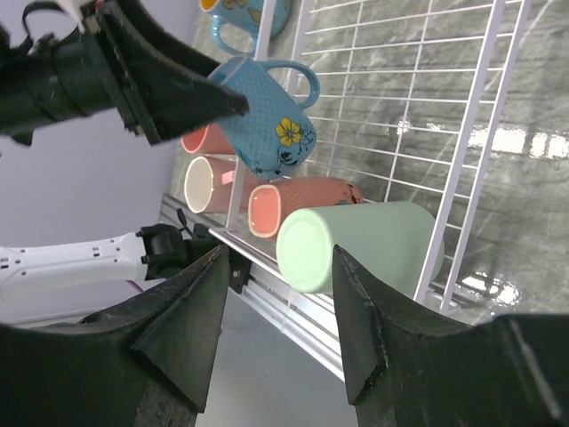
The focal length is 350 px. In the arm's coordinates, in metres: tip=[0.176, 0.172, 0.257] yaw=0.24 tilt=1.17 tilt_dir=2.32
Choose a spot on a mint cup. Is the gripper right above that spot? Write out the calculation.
Mint cup: pixel (386, 236)
Going straight down, the gripper lands at: (497, 242)
Offset right in the picture ≈ -0.029 m
Offset up in the picture ≈ 0.006 m
Picture right, in the arm's axes = (cos(yaw), sin(yaw)) = (cos(0.24), sin(0.24)) = (0.971, 0.238)
Picture up, in the arm's axes = (-sin(yaw), cos(yaw)) = (-0.238, 0.971)
Move = offset right × picture right + offset up × picture up = -0.029 × (0.971, 0.238) + 0.006 × (-0.238, 0.971) = (-0.030, -0.001) m
New position = tip + move = (0.176, 0.172) + (-0.030, -0.001) = (0.146, 0.171) m
Length of the move = √((-0.030)² + (-0.001)²) = 0.030 m
Lined up (within 0.02 m)? 0.030 ≥ 0.02, so no
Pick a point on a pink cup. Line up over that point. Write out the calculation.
Pink cup: pixel (276, 200)
Going straight down, the gripper lands at: (497, 242)
Offset right in the picture ≈ -0.130 m
Offset up in the picture ≈ 0.037 m
Picture right, in the arm's axes = (cos(yaw), sin(yaw)) = (cos(0.24), sin(0.24)) = (0.971, 0.238)
Picture up, in the arm's axes = (-sin(yaw), cos(yaw)) = (-0.238, 0.971)
Move = offset right × picture right + offset up × picture up = -0.130 × (0.971, 0.238) + 0.037 × (-0.238, 0.971) = (-0.135, 0.005) m
New position = tip + move = (0.176, 0.172) + (-0.135, 0.005) = (0.041, 0.177) m
Length of the move = √((-0.135)² + 0.005²) = 0.135 m
Lined up before moving (within 0.02 m)? 0.135 ≥ 0.02, so no
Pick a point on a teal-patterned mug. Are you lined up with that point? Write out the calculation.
Teal-patterned mug: pixel (273, 138)
Going straight down, the gripper lands at: (497, 242)
Offset right in the picture ≈ -0.136 m
Offset up in the picture ≈ 0.095 m
Picture right, in the arm's axes = (cos(yaw), sin(yaw)) = (cos(0.24), sin(0.24)) = (0.971, 0.238)
Picture up, in the arm's axes = (-sin(yaw), cos(yaw)) = (-0.238, 0.971)
Move = offset right × picture right + offset up × picture up = -0.136 × (0.971, 0.238) + 0.095 × (-0.238, 0.971) = (-0.155, 0.060) m
New position = tip + move = (0.176, 0.172) + (-0.155, 0.060) = (0.021, 0.232) m
Length of the move = √((-0.155)² + 0.060²) = 0.166 m
Lined up (within 0.02 m)? 0.166 ≥ 0.02, so no
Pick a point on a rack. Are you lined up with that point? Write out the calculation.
Rack: pixel (397, 166)
Going straight down, the gripper lands at: (497, 242)
Offset right in the picture ≈ -0.100 m
Offset up in the picture ≈ 0.081 m
Picture right, in the arm's axes = (cos(yaw), sin(yaw)) = (cos(0.24), sin(0.24)) = (0.971, 0.238)
Picture up, in the arm's axes = (-sin(yaw), cos(yaw)) = (-0.238, 0.971)
Move = offset right × picture right + offset up × picture up = -0.100 × (0.971, 0.238) + 0.081 × (-0.238, 0.971) = (-0.116, 0.055) m
New position = tip + move = (0.176, 0.172) + (-0.116, 0.055) = (0.060, 0.227) m
Length of the move = √((-0.116)² + 0.055²) = 0.128 m
Lined up (within 0.02 m)? 0.128 ≥ 0.02, so no
